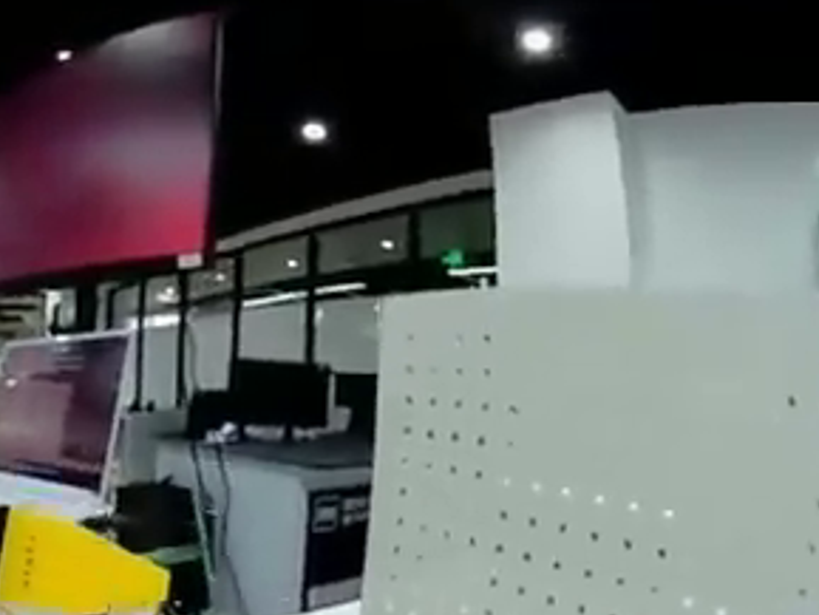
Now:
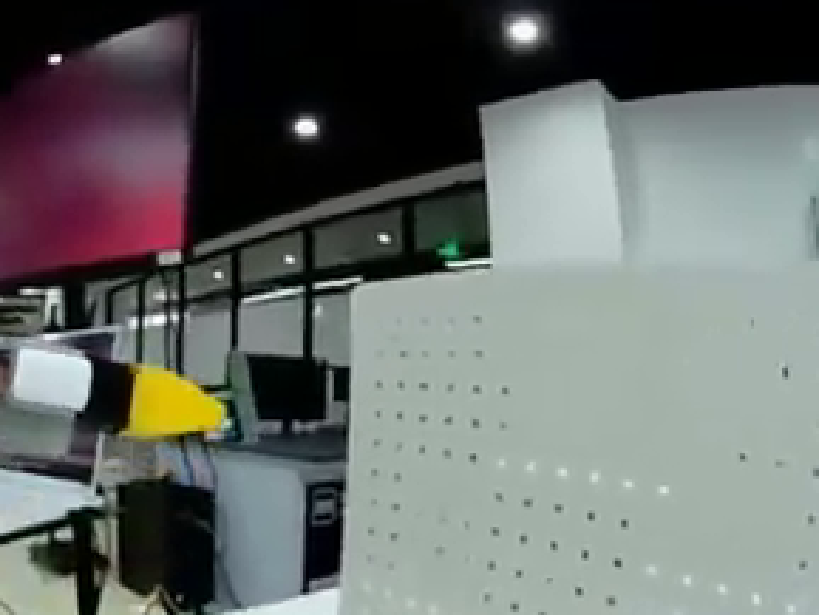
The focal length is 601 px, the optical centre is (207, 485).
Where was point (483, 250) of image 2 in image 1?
[487, 260]
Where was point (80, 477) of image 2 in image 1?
[87, 483]
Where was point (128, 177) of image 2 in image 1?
[138, 177]
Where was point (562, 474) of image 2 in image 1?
[566, 494]
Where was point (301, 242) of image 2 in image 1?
[305, 246]
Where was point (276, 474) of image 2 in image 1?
[278, 480]
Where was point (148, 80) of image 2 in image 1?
[161, 80]
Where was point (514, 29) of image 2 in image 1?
[526, 39]
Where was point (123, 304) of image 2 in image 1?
[123, 305]
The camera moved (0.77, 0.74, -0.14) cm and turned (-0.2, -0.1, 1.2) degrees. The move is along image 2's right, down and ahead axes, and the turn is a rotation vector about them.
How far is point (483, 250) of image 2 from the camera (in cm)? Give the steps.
Match in image 1: (487, 260)
Lens distortion: too large to triangulate
Depth ≈ 333.8 cm
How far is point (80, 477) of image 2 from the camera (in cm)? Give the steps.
Match in image 1: (87, 483)
Lens distortion: small
Without the rotation = (87, 483) rotated by (0.2, 0.1, -1.2) degrees = (88, 483)
Shift in x = 88 − 80 = 8 px, too small to triangulate
Depth ≈ 82.6 cm
